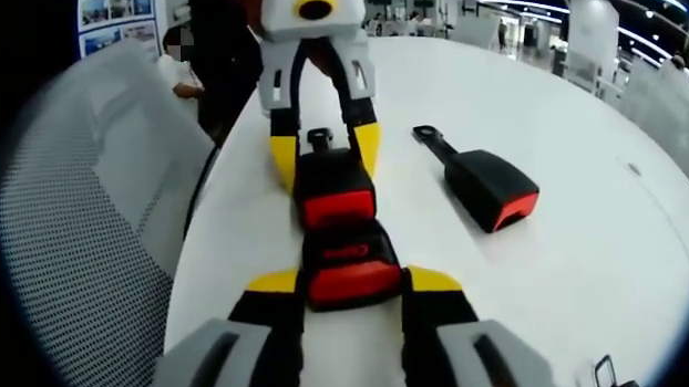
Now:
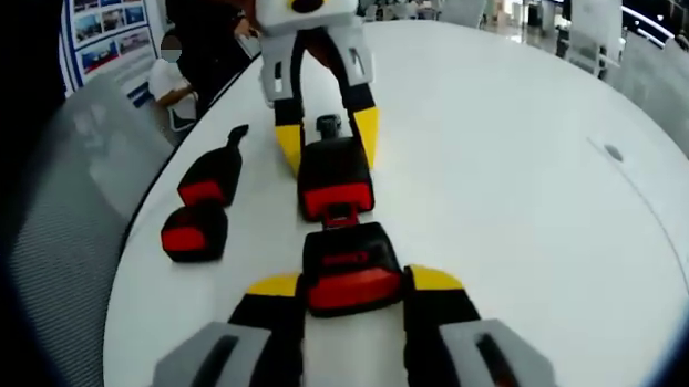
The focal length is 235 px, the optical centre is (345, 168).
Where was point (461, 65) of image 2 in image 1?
[503, 87]
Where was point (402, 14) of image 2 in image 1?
[402, 31]
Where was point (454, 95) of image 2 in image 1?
[518, 116]
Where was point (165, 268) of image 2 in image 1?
hidden
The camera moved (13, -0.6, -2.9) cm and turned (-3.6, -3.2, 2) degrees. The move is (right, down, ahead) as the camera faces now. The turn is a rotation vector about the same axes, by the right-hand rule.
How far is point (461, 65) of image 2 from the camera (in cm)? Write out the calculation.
Same point in image 1: (503, 87)
Lens distortion: too large to triangulate
Depth by eye ≈ 41.6 cm
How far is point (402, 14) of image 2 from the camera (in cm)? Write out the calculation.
Same point in image 1: (402, 31)
Lens distortion: too large to triangulate
Depth by eye ≈ 425.1 cm
